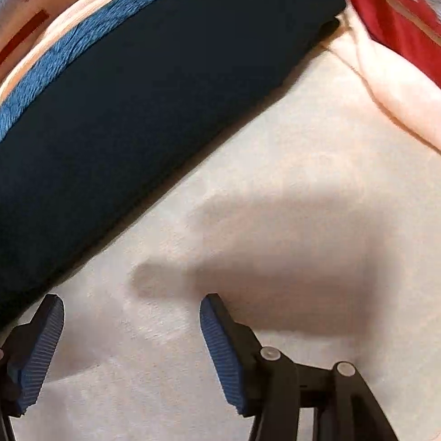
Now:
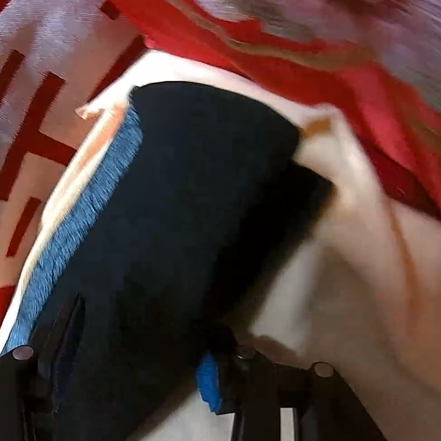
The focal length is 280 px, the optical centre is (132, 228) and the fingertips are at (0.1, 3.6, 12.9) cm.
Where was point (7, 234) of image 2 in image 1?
[5, 38]
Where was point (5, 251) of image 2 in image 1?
out of view
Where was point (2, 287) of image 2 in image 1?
out of view
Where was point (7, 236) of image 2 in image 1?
[3, 41]
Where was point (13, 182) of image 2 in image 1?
out of view
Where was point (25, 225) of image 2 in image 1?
[23, 36]
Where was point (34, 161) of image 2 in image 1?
out of view
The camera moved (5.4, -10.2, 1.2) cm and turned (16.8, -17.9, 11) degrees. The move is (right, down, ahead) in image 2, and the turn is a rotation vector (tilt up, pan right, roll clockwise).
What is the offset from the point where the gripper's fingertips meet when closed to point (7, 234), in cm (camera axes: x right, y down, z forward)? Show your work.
Match in image 1: (5, 38)
Lens distortion: too large to triangulate
Depth by eye ≈ 26.7 cm
Right of the camera ≈ -12.8 cm
Down from the camera ≈ 0.6 cm
From the fingertips = (right, down, depth) − fingertips = (-12.8, 0.6, 26.7) − (0.1, 3.6, 12.9) = (-12.9, -3.0, 13.8) cm
Is that point where the fingertips would close? no
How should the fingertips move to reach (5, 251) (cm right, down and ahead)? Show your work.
Match in image 1: out of view, so can't triangulate
Depth by eye ≈ 28.0 cm
Right of the camera ≈ -13.8 cm
Down from the camera ≈ 2.5 cm
From the fingertips = (right, down, depth) − fingertips = (-13.8, 2.5, 28.0) − (0.1, 3.6, 12.9) = (-13.9, -1.1, 15.1) cm
Is that point where the fingertips would close? no
